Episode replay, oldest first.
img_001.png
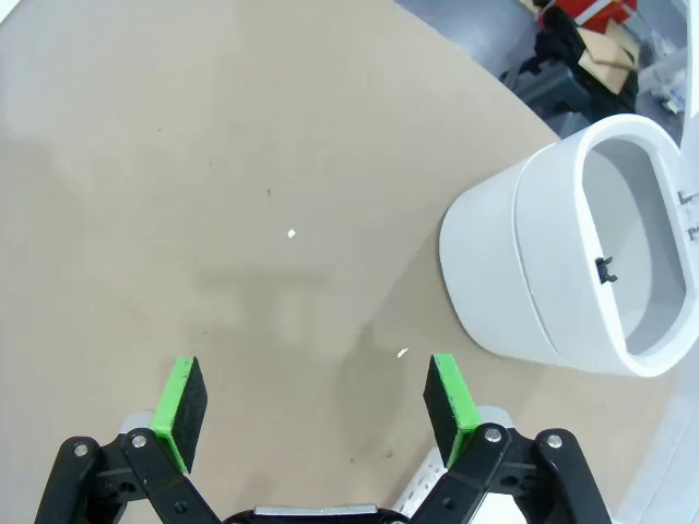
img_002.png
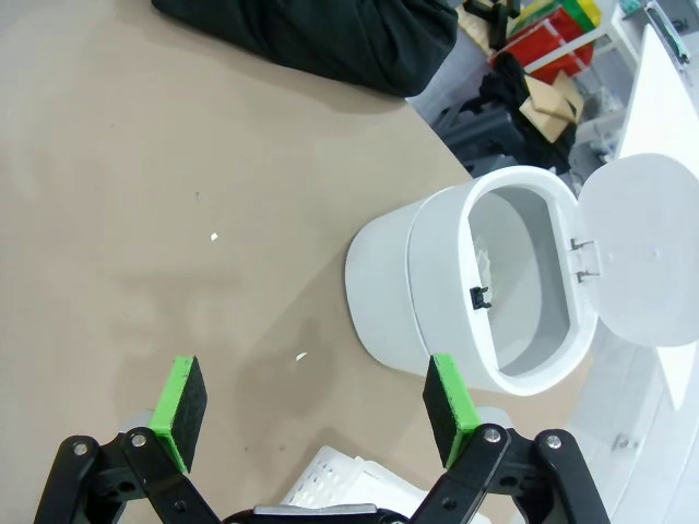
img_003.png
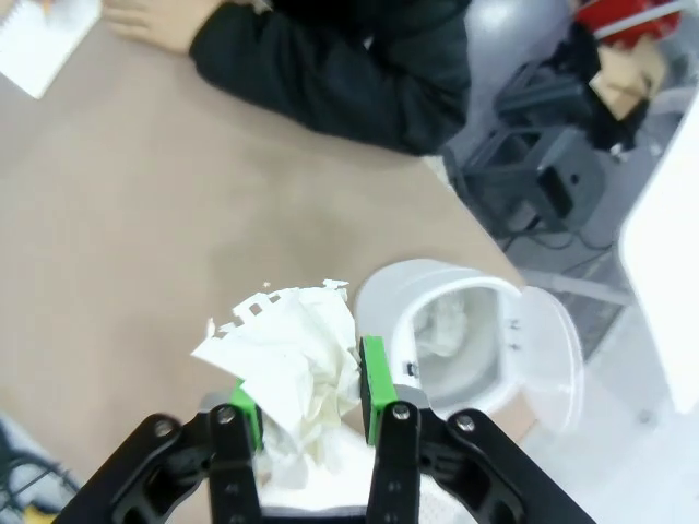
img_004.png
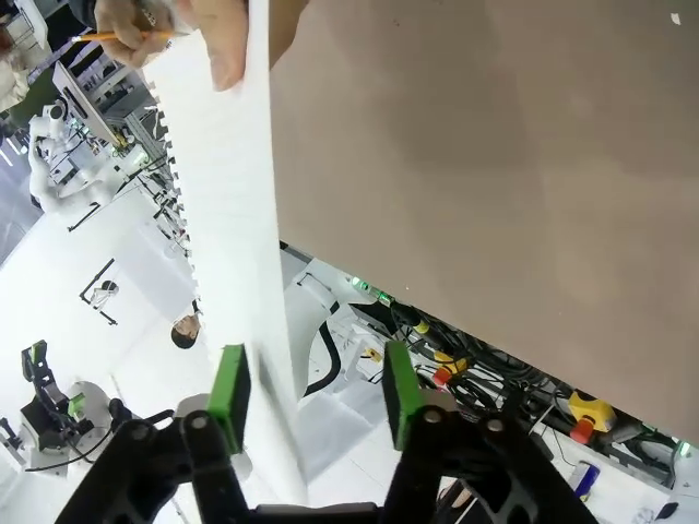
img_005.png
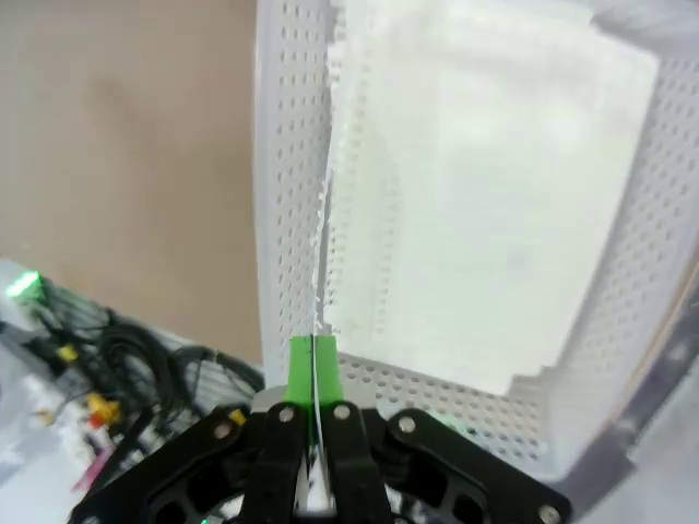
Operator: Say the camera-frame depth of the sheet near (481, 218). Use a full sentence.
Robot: The estimated depth of the sheet near (481, 218) from the camera is 235 millimetres.
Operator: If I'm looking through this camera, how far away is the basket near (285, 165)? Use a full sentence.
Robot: The estimated depth of the basket near (285, 165) from the camera is 200 millimetres.
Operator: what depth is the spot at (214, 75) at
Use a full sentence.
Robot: The camera is separated from the spot at (214, 75) by 241 millimetres.
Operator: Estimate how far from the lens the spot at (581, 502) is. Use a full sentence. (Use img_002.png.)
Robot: Along the camera's viewing axis, the spot at (581, 502) is 69 millimetres out.
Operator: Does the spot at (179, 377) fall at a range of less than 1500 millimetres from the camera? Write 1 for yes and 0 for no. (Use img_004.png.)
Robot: 0
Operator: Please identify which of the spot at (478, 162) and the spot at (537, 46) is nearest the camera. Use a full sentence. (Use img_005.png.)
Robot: Of the spot at (478, 162) and the spot at (537, 46), the shallower in depth is the spot at (537, 46).
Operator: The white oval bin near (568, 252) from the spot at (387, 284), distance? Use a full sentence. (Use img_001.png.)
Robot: Going straight from the white oval bin near (568, 252) to the spot at (387, 284) covers 130 millimetres.
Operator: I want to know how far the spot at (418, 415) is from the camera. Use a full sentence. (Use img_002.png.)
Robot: The depth at the spot at (418, 415) is 326 millimetres.
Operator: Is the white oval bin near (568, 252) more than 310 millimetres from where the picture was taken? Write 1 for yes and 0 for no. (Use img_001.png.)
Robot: 0
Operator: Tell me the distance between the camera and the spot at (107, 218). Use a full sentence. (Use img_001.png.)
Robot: Relative to the camera, the spot at (107, 218) sits at a depth of 222 millimetres.
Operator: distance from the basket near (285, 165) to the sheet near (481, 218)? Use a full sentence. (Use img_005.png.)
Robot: The real-world distance between the basket near (285, 165) and the sheet near (481, 218) is approximately 122 millimetres.
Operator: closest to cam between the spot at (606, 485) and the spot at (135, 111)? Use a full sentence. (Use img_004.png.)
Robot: Comparing the spot at (606, 485) with the spot at (135, 111), the nearer to the camera is the spot at (606, 485).
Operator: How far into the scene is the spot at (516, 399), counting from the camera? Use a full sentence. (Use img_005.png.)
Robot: Measured from the camera, the spot at (516, 399) is 279 millimetres away.
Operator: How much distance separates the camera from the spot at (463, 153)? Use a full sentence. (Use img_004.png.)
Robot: Along the camera's viewing axis, the spot at (463, 153) is 253 millimetres out.
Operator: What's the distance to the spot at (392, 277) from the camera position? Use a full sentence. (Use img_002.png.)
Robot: The picture puts the spot at (392, 277) at a depth of 243 millimetres.
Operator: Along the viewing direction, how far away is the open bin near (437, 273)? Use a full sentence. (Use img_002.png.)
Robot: Measured from the camera, the open bin near (437, 273) is 203 millimetres away.
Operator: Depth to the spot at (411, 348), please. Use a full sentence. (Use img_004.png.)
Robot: The distance from the camera to the spot at (411, 348) is 1081 millimetres.
